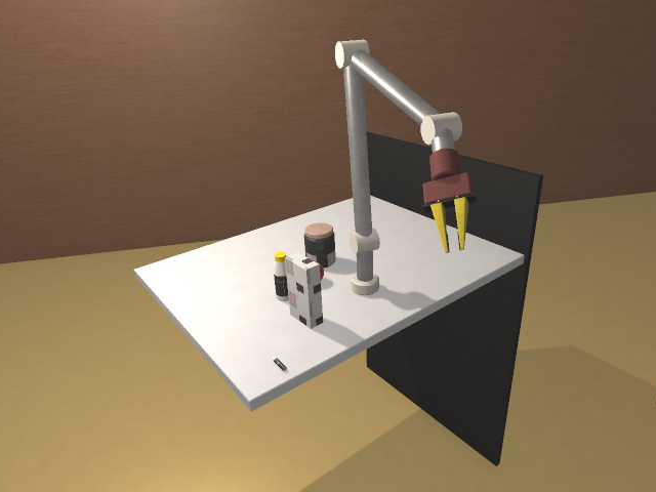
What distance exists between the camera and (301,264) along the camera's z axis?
1.13m

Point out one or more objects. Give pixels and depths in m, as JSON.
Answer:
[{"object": "bottle", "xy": [281, 277], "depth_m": 1.263}, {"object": "box", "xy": [304, 289], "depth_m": 1.142}, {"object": "jar", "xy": [320, 244], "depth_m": 1.404}]

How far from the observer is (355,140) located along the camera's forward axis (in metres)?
1.16

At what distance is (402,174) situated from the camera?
177.2 cm

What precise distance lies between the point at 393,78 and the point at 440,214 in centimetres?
33.4

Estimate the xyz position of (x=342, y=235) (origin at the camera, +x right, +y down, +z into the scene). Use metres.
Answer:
(0.050, -0.036, 1.639)

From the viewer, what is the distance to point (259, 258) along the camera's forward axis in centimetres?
151.7

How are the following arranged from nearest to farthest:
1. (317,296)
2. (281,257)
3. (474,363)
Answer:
(317,296) → (281,257) → (474,363)

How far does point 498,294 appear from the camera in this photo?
1583 mm

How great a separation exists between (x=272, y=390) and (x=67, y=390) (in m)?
1.77

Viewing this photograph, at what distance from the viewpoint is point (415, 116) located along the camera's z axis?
100.6 cm

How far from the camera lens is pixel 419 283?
4.408 feet

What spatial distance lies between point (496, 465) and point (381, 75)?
4.955 ft

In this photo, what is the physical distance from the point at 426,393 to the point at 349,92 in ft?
4.53

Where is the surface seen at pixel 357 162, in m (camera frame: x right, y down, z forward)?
(0.070, -0.198, 1.179)

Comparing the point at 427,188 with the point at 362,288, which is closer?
the point at 427,188

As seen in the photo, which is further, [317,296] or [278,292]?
[278,292]

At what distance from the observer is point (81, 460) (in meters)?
1.97
